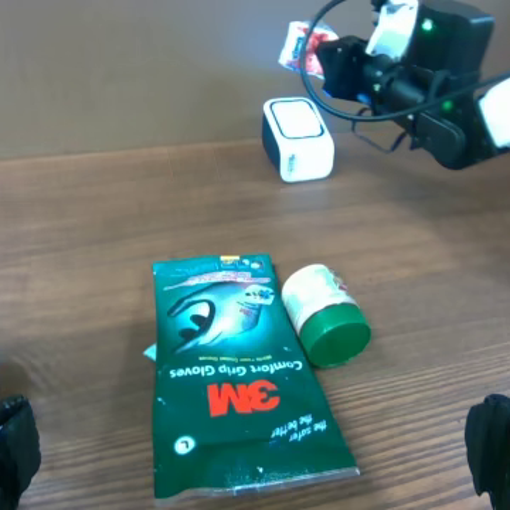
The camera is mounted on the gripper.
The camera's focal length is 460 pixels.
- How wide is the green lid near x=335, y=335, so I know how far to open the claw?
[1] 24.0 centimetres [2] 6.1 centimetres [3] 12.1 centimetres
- [2]
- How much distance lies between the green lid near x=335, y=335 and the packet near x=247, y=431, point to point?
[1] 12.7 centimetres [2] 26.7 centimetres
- [1]
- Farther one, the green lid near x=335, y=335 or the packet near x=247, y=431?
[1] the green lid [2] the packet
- [1]
